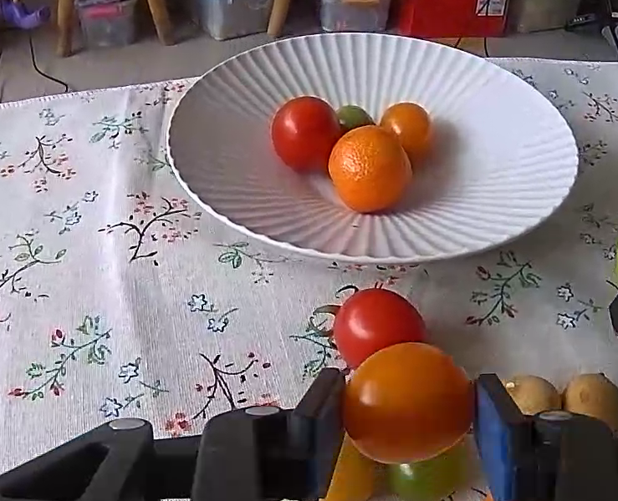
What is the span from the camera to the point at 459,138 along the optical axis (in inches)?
13.26

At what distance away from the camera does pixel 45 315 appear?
263 millimetres

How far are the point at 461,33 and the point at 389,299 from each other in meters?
1.152

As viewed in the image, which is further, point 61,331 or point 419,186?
point 419,186

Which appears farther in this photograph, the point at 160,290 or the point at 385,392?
the point at 160,290

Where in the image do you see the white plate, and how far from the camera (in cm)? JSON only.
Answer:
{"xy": [511, 139], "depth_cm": 31.8}

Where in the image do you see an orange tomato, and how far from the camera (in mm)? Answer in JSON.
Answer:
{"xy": [408, 404], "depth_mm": 132}

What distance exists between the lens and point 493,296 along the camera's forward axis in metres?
0.270

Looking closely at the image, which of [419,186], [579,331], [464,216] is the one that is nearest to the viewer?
[579,331]

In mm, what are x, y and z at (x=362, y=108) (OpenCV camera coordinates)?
(28, -78, 337)

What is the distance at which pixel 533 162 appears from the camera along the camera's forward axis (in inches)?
11.65

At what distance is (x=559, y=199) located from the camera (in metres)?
0.258

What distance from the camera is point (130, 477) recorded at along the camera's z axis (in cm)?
8.4

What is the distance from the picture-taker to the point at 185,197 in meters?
0.327

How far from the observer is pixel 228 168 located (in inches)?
11.67

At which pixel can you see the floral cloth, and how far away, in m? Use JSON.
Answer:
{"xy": [9, 256], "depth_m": 0.290}

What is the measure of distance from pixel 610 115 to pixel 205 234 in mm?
303

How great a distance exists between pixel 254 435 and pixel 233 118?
250 millimetres

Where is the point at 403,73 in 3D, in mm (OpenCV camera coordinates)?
(56, -108, 366)

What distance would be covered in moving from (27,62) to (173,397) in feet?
3.674
